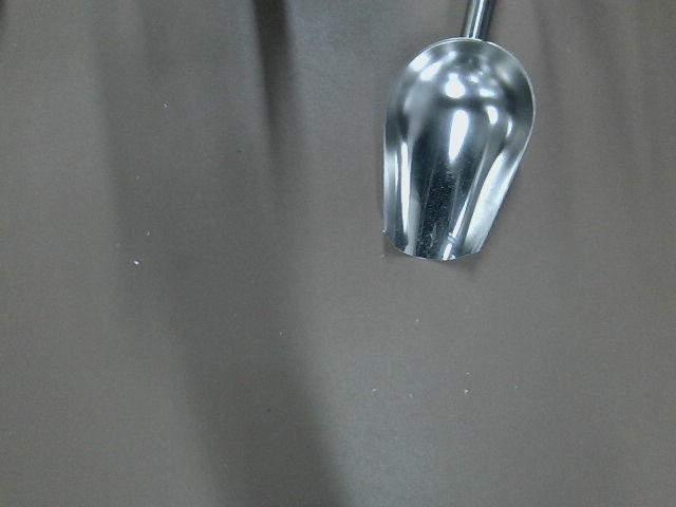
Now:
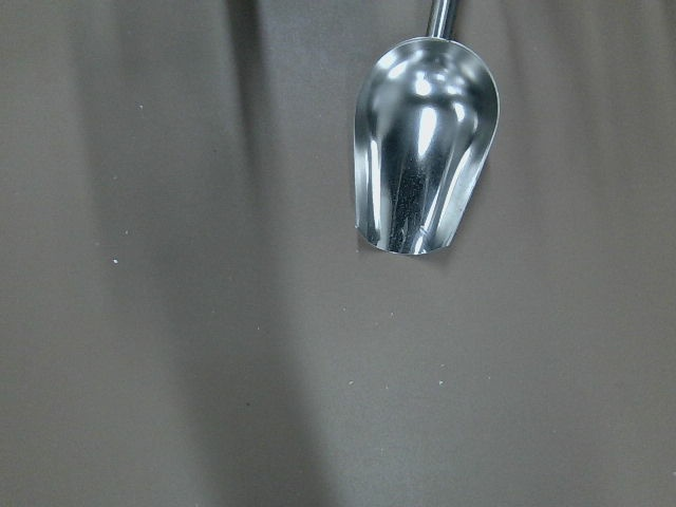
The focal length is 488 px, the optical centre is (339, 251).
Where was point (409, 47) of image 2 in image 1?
[442, 47]
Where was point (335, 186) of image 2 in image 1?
[361, 189]
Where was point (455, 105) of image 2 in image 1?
[488, 107]
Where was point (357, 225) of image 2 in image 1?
[385, 230]
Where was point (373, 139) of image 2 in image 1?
[403, 142]
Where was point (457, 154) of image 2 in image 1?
[490, 158]
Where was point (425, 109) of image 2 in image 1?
[457, 112]
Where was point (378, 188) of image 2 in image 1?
[407, 192]
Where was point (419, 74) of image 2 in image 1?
[452, 76]
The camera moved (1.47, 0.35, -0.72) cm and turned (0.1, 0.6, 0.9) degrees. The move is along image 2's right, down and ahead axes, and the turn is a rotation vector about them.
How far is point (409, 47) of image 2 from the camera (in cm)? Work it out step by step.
Same point in image 1: (442, 47)
Lens distortion: small
Without the rotation = (442, 47) rotated by (-0.1, -0.6, -0.9) degrees = (433, 47)
Shift in x = 433 - 409 = 24 px
Pixels from centre = 433 - 339 = 94 px
Depth = (focal length * move right - pixels from centre * move ahead) / shift = (488 * 1.47 - 94 * (-0.72)) / 24 = (717.36 - (-67.68)) / 24 = 785.04 / 24 = 32.7 cm
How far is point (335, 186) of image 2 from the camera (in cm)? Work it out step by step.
Same point in image 1: (361, 189)
Lens distortion: small
Without the rotation = (361, 189) rotated by (-0.1, -0.6, -0.9) degrees = (355, 190)
Shift in x = 355 - 335 = 20 px
Pixels from centre = 355 - 339 = 16 px
Depth = (focal length * move right - pixels from centre * move ahead) / shift = (488 * 1.47 - 16 * (-0.72)) / 20 = (717.36 - (-11.52)) / 20 = 728.88 / 20 = 36.4 cm
